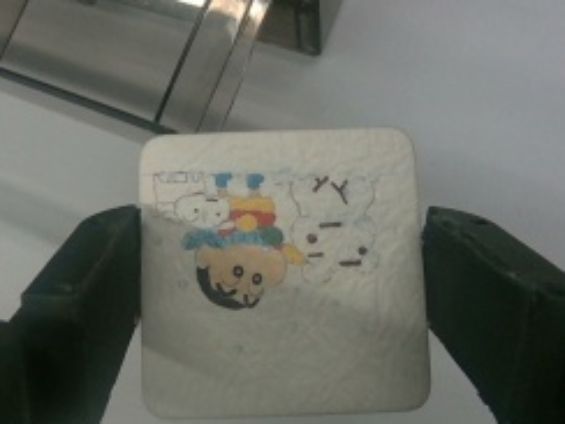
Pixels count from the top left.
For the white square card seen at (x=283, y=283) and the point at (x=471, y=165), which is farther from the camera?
Out of the white square card seen at (x=283, y=283) and the point at (x=471, y=165), the one further from the camera is the point at (x=471, y=165).
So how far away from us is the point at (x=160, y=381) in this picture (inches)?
The point at (x=160, y=381) has a depth from the camera of 3.3 inches.
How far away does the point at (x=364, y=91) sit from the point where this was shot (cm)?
The camera sees the point at (x=364, y=91) at a depth of 21.0 centimetres.
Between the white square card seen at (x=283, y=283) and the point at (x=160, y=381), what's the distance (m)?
The white square card seen at (x=283, y=283) and the point at (x=160, y=381) sit about 0.027 metres from each other.
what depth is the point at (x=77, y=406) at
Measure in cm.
The range from the camera to the point at (x=77, y=406) is 6.4 centimetres.
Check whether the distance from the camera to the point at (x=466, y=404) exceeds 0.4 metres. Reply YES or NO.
NO
